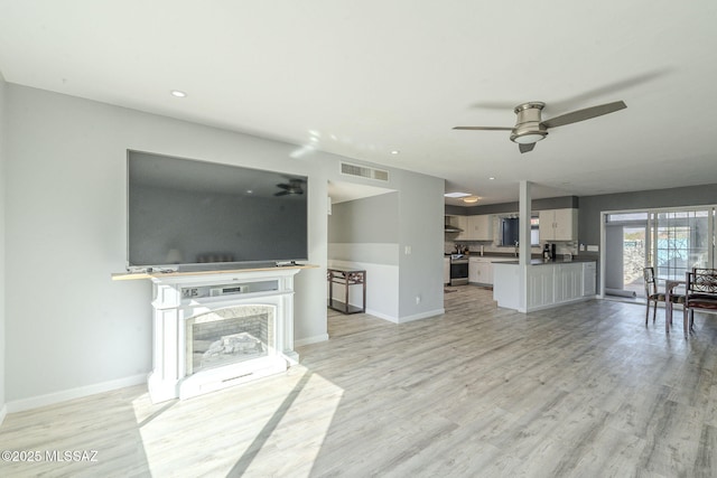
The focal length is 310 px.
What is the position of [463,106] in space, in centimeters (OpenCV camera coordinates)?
(92, -116, 274)

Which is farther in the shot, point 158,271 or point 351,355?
point 351,355

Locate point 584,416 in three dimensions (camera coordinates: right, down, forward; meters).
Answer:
(1.73, 1.36, 2.40)

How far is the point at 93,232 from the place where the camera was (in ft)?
8.83

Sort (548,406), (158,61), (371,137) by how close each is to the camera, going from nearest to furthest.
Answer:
1. (158,61)
2. (548,406)
3. (371,137)

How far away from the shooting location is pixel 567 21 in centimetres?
168

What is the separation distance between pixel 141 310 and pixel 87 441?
1.08 metres

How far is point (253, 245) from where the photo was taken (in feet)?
10.8

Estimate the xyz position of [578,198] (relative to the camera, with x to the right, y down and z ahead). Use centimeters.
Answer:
(547, -100, 777)

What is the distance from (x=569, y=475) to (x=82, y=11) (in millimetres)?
3712

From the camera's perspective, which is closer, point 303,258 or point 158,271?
point 158,271

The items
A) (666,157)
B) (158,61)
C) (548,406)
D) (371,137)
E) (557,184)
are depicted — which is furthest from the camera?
(557,184)

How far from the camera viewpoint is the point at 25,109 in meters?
2.46

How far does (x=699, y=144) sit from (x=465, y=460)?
4.53m

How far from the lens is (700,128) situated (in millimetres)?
3162

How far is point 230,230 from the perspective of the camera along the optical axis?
315 centimetres

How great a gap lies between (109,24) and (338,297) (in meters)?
5.46

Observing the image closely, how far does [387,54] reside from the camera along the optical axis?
2.01m

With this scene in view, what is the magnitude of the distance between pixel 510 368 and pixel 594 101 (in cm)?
263

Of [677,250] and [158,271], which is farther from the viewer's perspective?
[677,250]

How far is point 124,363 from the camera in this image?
111 inches

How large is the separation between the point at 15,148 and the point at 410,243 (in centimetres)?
453

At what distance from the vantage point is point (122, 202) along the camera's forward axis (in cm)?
280
